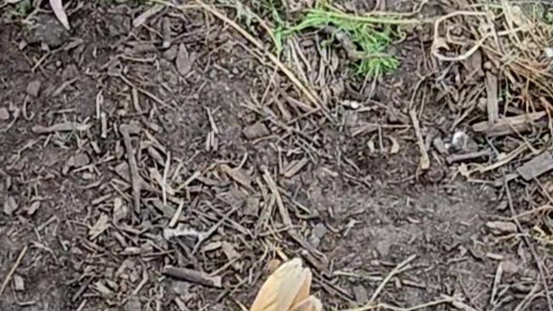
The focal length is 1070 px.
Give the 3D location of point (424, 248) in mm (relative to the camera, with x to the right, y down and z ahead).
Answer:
(348, 219, 2500)

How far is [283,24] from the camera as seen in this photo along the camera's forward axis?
2742 millimetres

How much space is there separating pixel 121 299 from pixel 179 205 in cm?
26

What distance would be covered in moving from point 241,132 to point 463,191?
56 cm

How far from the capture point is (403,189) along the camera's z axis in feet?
8.42

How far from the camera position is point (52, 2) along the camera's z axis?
9.02ft

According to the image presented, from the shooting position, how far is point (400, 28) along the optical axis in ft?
8.93

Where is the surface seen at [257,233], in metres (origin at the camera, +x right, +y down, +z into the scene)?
(-0.04, 0.18, 2.54)

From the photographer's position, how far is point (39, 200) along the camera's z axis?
2584 mm

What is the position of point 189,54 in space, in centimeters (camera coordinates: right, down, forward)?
(-22, -26, 272)

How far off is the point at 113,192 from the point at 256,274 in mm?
403

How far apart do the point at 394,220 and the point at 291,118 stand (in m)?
0.37

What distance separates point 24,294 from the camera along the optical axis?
2.50m

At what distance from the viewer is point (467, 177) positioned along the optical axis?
101 inches

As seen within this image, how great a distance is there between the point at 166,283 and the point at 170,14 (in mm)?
706

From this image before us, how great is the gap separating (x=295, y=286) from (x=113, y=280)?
2.18 feet

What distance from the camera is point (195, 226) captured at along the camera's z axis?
2.56m

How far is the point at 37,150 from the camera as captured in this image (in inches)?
104
